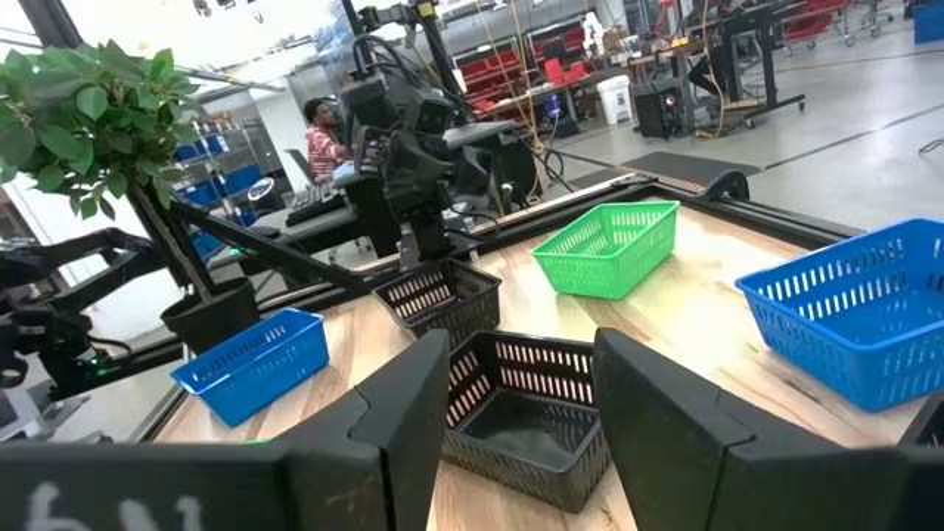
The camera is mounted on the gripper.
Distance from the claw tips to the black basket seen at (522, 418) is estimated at twenty-eight centimetres.
